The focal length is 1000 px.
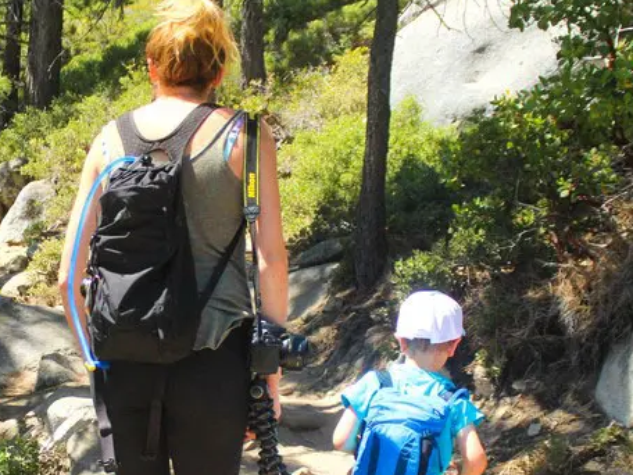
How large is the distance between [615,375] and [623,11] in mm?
2163

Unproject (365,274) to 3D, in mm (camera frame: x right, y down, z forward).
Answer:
(364, 285, 7711)

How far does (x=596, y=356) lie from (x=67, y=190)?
28.1ft

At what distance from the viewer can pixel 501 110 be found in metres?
6.11

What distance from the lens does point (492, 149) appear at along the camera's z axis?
20.0 feet

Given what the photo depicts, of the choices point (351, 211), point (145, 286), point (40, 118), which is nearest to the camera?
point (145, 286)

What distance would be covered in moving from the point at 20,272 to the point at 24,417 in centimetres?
654

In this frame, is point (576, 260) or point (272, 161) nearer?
point (272, 161)

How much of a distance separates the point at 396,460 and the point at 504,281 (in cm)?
298

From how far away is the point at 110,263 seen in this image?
2.76 meters

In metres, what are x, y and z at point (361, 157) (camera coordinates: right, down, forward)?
(0.39, -0.71, 9.23)

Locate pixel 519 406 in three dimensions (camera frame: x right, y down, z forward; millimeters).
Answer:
(1129, 951, 5745)

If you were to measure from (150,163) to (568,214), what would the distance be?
11.4ft

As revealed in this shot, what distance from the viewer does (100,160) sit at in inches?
117

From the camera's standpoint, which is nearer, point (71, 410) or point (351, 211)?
point (71, 410)

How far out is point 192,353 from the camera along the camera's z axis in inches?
108

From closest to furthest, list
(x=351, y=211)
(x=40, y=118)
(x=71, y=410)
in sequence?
(x=71, y=410) → (x=351, y=211) → (x=40, y=118)

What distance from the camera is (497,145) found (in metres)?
6.08

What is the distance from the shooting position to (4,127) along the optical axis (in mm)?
17233

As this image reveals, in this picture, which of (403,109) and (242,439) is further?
(403,109)

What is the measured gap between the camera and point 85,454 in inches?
199

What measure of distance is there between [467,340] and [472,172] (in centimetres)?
102

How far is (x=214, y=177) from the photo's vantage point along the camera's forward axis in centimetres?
286
